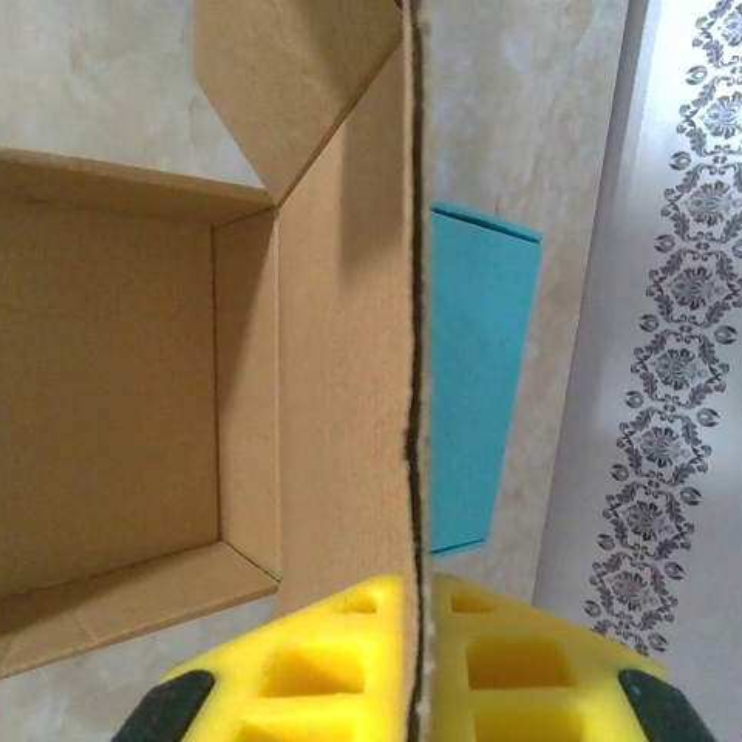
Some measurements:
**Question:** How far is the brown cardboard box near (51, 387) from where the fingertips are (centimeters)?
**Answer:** About 18.2 cm from the brown cardboard box near (51, 387).

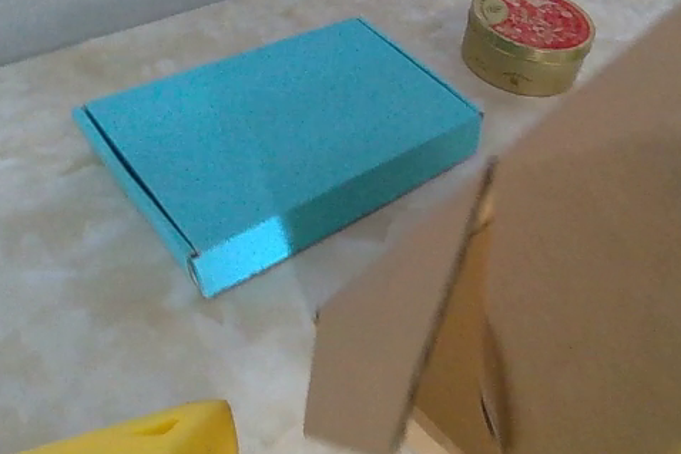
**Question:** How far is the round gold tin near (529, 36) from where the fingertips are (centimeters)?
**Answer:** About 37.0 cm from the round gold tin.

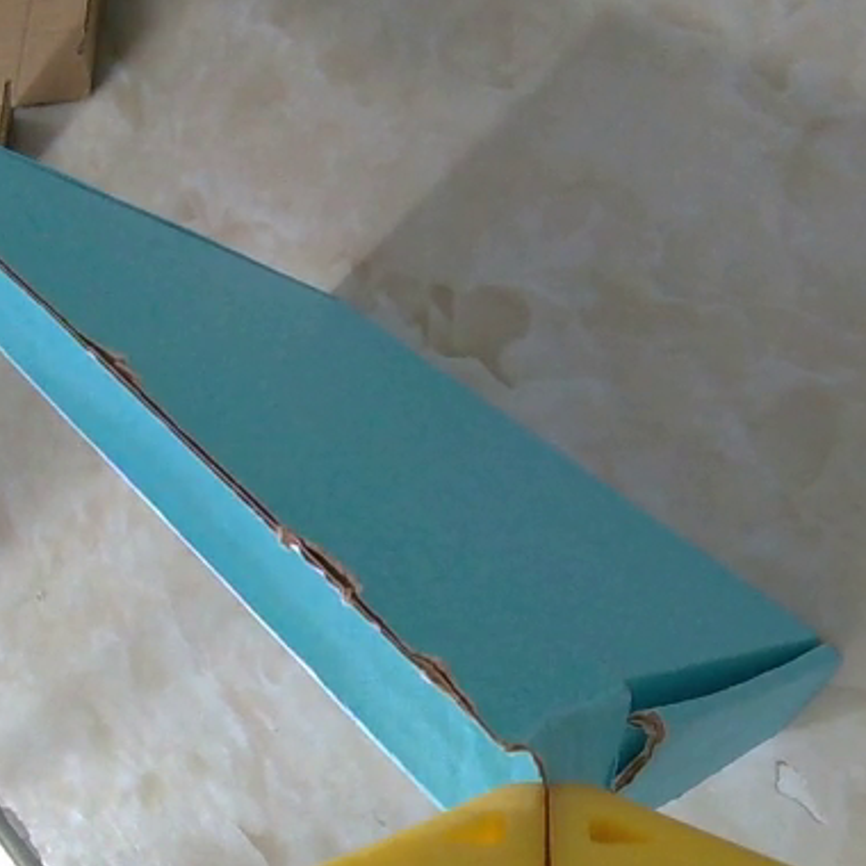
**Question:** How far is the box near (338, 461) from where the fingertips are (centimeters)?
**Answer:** About 7.6 cm from the box near (338, 461).

